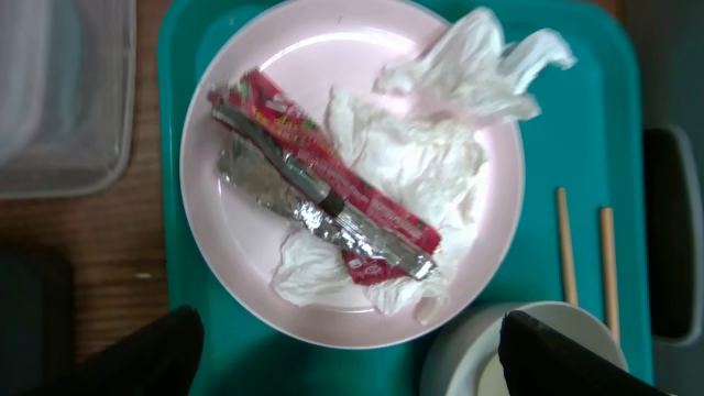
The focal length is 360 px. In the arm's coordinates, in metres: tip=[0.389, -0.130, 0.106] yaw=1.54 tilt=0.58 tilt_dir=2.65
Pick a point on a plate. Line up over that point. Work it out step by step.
Plate: pixel (286, 77)
Spot straight below the gripper: (298, 271)
Error right in the picture ≈ -0.009 m
Error up in the picture ≈ 0.104 m
Picture right, in the arm's axes = (cos(yaw), sin(yaw)) = (cos(1.54), sin(1.54)) = (0.031, 1.000)
Picture up, in the arm's axes = (-sin(yaw), cos(yaw)) = (-1.000, 0.031)
Move = error right × picture right + error up × picture up = -0.009 × (0.031, 1.000) + 0.104 × (-1.000, 0.031) = (-0.104, -0.006) m
Target = tip + move = (0.389, -0.130) + (-0.104, -0.006) = (0.285, -0.136) m
Distance to move = √((-0.104)² + (-0.006)²) = 0.104 m
Already lined up (within 0.02 m)? 0.104 ≥ 0.02, so no
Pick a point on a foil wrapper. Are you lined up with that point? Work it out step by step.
Foil wrapper: pixel (319, 204)
Spot straight below the gripper: (298, 271)
Error right in the picture ≈ 0.002 m
Error up in the picture ≈ 0.035 m
Picture right, in the arm's axes = (cos(yaw), sin(yaw)) = (cos(1.54), sin(1.54)) = (0.031, 1.000)
Picture up, in the arm's axes = (-sin(yaw), cos(yaw)) = (-1.000, 0.031)
Move = error right × picture right + error up × picture up = 0.002 × (0.031, 1.000) + 0.035 × (-1.000, 0.031) = (-0.035, 0.003) m
Target = tip + move = (0.389, -0.130) + (-0.035, 0.003) = (0.354, -0.127) m
Distance to move = √((-0.035)² + 0.003²) = 0.035 m
Lined up (within 0.02 m)? 0.035 ≥ 0.02, so no
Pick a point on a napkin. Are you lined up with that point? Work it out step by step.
Napkin: pixel (440, 143)
Spot straight below the gripper: (298, 271)
Error right in the picture ≈ 0.082 m
Error up in the picture ≈ 0.075 m
Picture right, in the arm's axes = (cos(yaw), sin(yaw)) = (cos(1.54), sin(1.54)) = (0.031, 1.000)
Picture up, in the arm's axes = (-sin(yaw), cos(yaw)) = (-1.000, 0.031)
Move = error right × picture right + error up × picture up = 0.082 × (0.031, 1.000) + 0.075 × (-1.000, 0.031) = (-0.072, 0.084) m
Target = tip + move = (0.389, -0.130) + (-0.072, 0.084) = (0.317, -0.046) m
Distance to move = √((-0.072)² + 0.084²) = 0.111 m
Lined up (within 0.02 m)? 0.111 ≥ 0.02, so no
